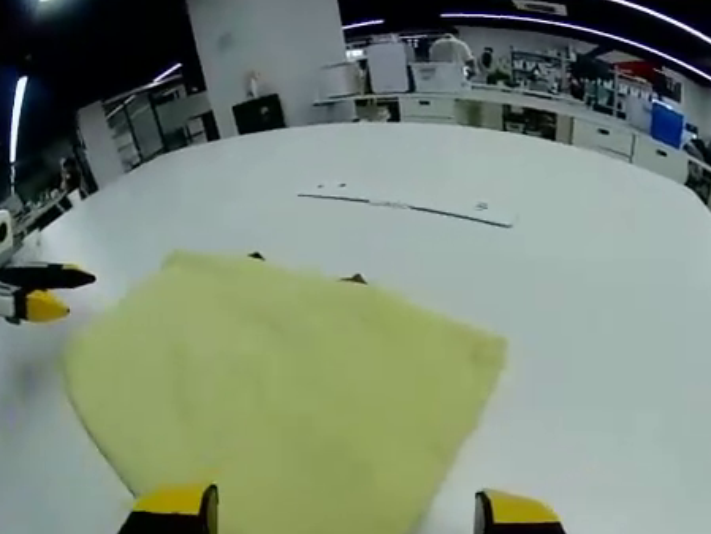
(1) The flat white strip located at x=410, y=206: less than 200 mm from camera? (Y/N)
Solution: N.
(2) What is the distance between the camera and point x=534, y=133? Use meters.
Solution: Somewhere near 3.894 m.
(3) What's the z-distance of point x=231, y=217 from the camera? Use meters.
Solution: Its depth is about 0.461 m.
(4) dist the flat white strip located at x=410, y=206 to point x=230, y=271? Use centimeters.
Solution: About 22.2 cm apart.
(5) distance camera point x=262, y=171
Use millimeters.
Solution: The camera is 666 mm from point x=262, y=171.
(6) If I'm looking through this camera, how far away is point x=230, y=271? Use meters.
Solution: I'd say 0.319 m.
